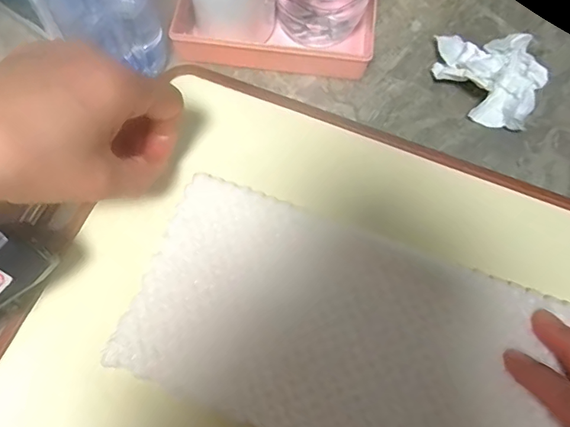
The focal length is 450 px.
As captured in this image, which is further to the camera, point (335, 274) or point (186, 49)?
point (186, 49)

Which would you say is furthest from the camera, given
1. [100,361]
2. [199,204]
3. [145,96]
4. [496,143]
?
[496,143]

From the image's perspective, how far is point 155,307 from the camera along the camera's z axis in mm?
237

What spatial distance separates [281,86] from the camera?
32.1cm

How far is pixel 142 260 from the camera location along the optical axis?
24.6 cm

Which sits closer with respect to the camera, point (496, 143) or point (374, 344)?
point (374, 344)

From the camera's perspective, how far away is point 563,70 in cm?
33.4

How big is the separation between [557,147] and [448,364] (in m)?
0.171

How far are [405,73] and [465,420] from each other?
0.735ft

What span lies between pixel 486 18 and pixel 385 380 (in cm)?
27.7

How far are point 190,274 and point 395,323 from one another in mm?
110

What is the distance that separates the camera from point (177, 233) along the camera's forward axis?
0.252 meters

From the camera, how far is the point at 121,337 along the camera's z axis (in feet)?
0.754

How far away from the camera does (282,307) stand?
0.237 m

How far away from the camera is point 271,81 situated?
12.68 inches

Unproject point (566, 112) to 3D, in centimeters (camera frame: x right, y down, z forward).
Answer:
(18.9, -6.8, 32.2)

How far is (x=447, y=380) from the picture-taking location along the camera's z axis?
0.755 ft

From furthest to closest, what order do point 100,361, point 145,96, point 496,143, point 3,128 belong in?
point 496,143
point 100,361
point 145,96
point 3,128

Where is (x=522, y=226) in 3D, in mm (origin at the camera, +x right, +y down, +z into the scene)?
(134, 8, 269)

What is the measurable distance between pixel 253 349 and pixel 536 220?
0.176 metres

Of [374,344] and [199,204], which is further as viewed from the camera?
[199,204]

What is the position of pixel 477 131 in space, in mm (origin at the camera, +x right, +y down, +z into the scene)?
(127, -54, 312)
